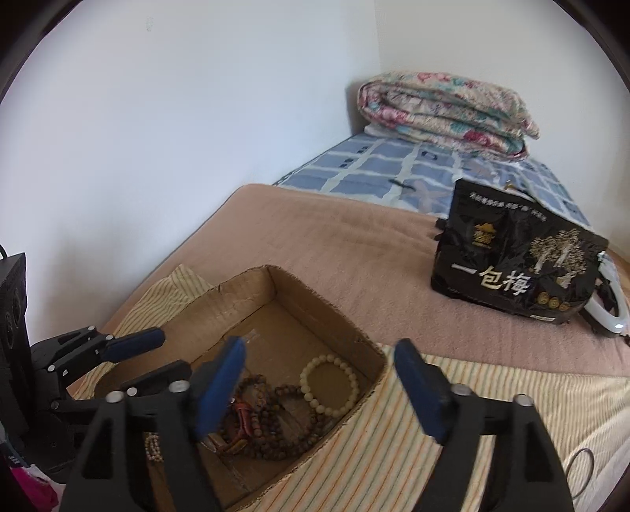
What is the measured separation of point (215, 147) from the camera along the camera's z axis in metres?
0.419

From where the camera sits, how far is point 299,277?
32.9cm

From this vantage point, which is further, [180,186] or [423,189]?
[423,189]

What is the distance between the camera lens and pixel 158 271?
362mm

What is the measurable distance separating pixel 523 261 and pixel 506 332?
9.2 centimetres

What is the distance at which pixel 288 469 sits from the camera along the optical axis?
122 millimetres

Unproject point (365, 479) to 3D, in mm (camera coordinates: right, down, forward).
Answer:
(42, 177, 149)

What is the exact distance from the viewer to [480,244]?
223 millimetres

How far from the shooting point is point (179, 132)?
33.0 centimetres

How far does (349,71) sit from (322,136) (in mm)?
377

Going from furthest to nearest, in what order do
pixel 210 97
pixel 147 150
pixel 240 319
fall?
pixel 210 97 → pixel 147 150 → pixel 240 319

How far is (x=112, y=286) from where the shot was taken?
1.007 feet

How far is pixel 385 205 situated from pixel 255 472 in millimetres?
472

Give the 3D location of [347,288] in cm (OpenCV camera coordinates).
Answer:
(3.9, 1.9, 30.8)

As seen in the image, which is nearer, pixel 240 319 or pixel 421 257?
pixel 240 319

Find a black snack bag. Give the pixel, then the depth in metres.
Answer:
(512, 272), 0.216 metres

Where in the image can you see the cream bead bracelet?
(304, 384)

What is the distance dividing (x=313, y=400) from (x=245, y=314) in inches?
5.02

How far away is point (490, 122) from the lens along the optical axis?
593 millimetres

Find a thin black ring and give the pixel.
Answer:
(579, 469)
